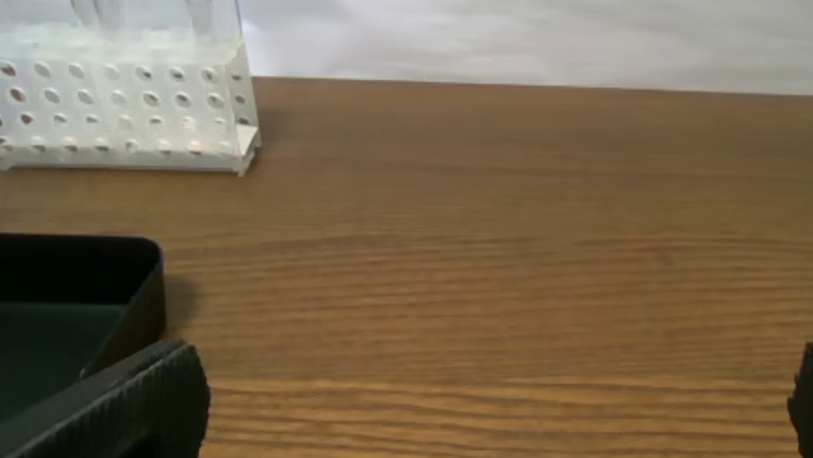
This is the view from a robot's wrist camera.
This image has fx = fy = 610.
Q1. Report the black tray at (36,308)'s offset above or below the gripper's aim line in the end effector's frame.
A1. Down: 13.9 cm

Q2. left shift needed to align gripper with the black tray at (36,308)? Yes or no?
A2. Yes

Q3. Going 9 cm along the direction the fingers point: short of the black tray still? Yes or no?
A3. Yes

